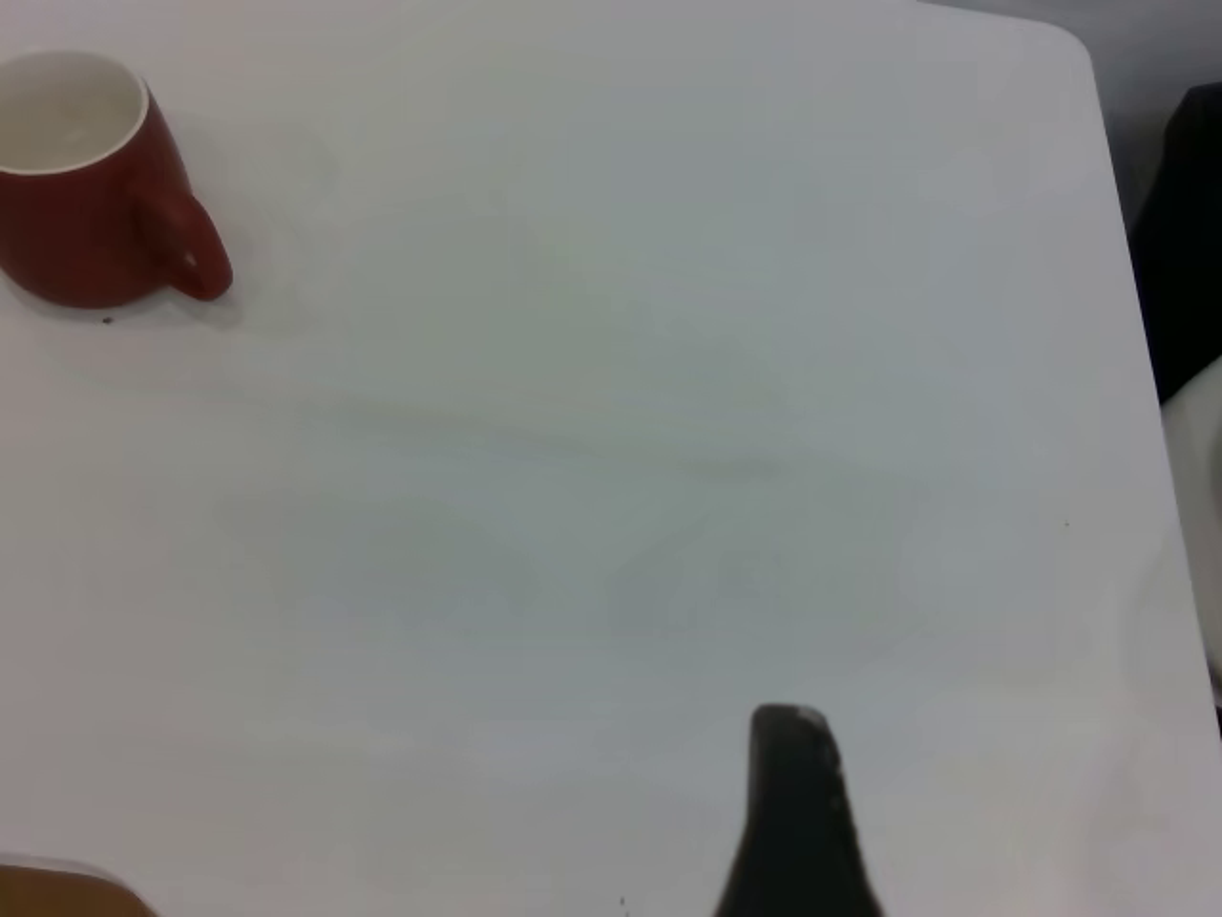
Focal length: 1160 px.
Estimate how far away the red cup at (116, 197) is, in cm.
52.2
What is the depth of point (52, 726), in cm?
45.8
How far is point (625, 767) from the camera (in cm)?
46.8
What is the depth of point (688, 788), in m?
0.47
